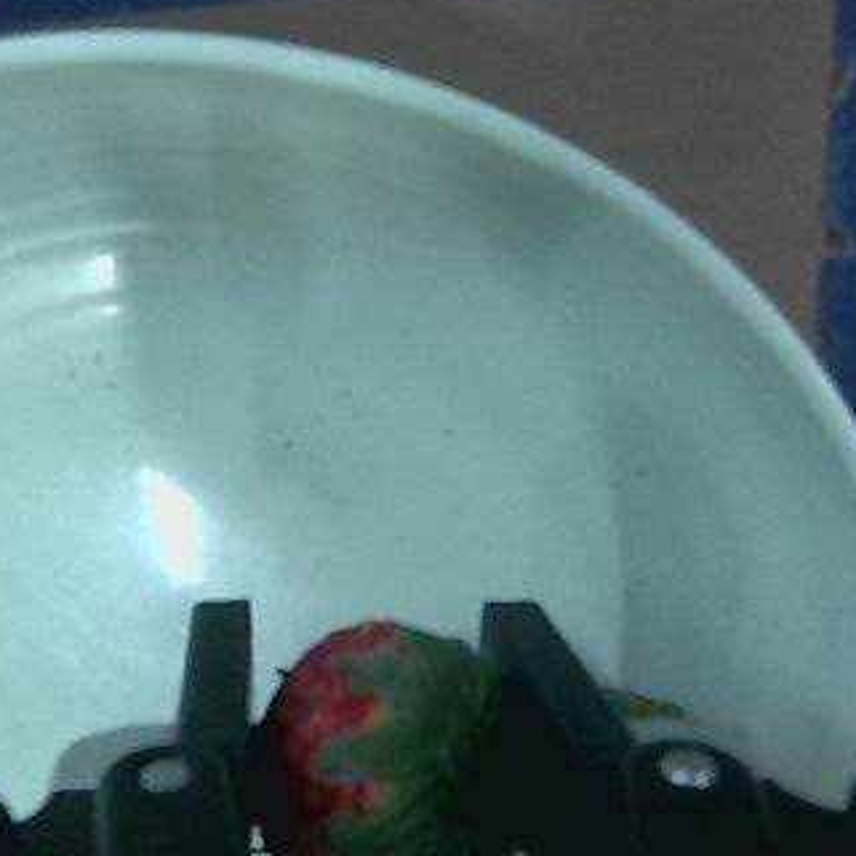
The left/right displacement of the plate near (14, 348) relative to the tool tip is 49 millimeters left.
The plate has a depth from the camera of 169 millimeters.
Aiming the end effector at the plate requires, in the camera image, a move up.
